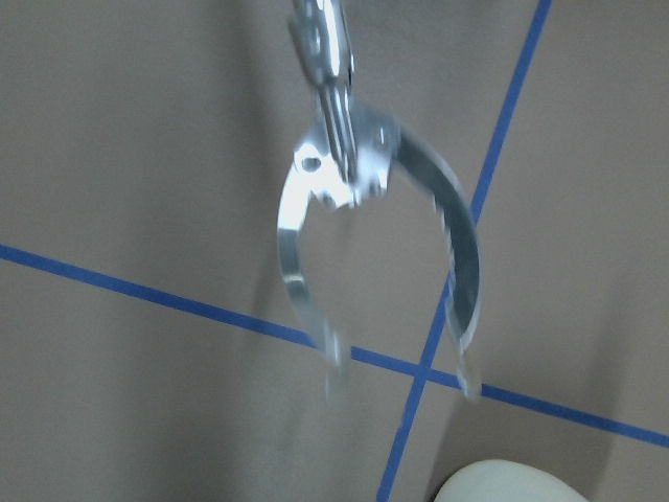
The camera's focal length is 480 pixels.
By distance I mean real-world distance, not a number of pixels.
**Question:** Distance between the point at (376, 277) and the point at (616, 98) please
Don't use digits.
**Answer:** twenty-four centimetres

**Question:** Can you tell how far the point at (425, 313) is from the camera? Don't use digits.
**Answer:** thirty-eight centimetres

**Question:** Measure how far the point at (425, 313) and the point at (6, 86) are from each other. Don't use digits.
**Answer:** thirty-five centimetres

**Question:** What depth does the camera see the point at (376, 277) at? Don't use digits.
**Answer:** thirty-eight centimetres

**Question:** How far does the point at (6, 86) lie from the point of view of this shot? Don't use digits.
**Answer:** thirty-five centimetres

